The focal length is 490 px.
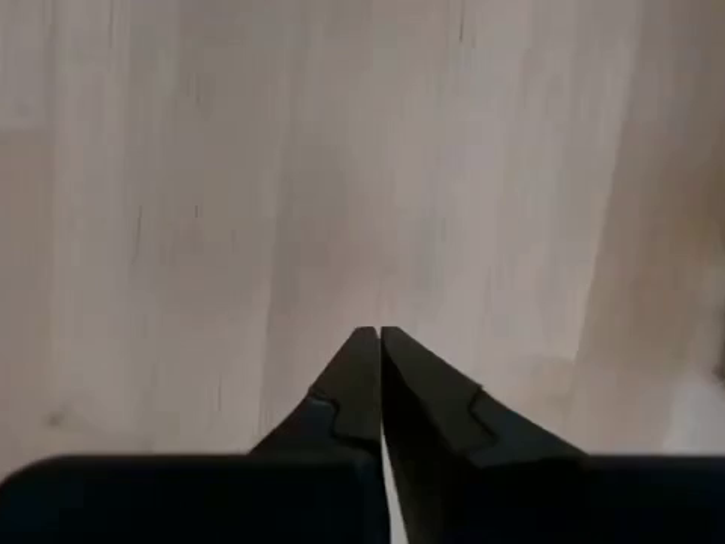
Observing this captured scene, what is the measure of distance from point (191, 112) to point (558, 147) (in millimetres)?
162

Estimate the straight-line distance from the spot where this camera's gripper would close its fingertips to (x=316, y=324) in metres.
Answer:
0.12

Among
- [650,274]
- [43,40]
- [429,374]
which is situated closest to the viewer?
[429,374]

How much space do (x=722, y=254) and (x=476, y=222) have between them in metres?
0.12

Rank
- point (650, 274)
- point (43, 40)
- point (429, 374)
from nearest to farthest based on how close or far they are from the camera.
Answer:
point (429, 374) → point (43, 40) → point (650, 274)

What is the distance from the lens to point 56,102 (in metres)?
0.20

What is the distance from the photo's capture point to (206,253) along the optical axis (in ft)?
0.70

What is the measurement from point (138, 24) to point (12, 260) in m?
0.12

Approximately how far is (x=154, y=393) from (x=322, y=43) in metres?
0.17

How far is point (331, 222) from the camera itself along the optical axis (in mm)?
218

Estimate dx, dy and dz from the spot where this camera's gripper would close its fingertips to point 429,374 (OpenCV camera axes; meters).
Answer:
(0.009, -0.002, -0.028)

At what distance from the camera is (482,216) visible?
0.23m

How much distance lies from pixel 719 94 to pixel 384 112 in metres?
0.15

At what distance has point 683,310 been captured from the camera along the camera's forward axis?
0.800 ft

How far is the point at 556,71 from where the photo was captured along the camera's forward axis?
8.66 inches

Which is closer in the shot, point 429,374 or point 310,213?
point 429,374

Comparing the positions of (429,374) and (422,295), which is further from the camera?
(422,295)

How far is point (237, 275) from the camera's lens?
0.712 ft

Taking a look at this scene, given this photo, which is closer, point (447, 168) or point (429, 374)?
point (429, 374)

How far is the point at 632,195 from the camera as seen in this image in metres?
0.23

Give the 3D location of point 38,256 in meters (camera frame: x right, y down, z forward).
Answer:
(-0.143, -0.007, 0.206)

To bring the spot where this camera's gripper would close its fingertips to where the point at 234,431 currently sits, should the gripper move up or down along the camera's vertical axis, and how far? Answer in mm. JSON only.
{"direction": "down", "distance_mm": 57}

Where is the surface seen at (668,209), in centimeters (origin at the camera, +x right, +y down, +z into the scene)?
(14.0, -2.9, 23.5)

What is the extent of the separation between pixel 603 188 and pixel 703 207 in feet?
0.16

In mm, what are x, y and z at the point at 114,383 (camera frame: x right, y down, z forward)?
(-115, 51, 218)

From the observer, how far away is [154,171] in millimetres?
206

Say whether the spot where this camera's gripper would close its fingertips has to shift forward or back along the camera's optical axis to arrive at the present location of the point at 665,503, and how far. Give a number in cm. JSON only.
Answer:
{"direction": "back", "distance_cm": 7.3}
